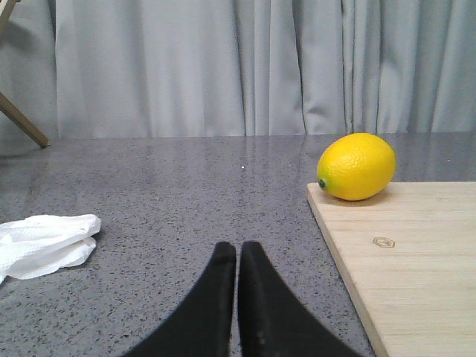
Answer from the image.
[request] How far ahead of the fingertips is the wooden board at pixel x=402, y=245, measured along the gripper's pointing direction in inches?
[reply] approx. 6.2 in
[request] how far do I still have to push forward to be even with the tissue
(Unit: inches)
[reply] approx. 6.7 in
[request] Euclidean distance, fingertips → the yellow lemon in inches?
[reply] approx. 10.3 in
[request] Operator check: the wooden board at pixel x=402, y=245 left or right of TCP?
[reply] right
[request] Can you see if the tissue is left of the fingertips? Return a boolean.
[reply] true
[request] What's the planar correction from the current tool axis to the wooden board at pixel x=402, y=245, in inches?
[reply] right: 5.3 in; down: 3.7 in
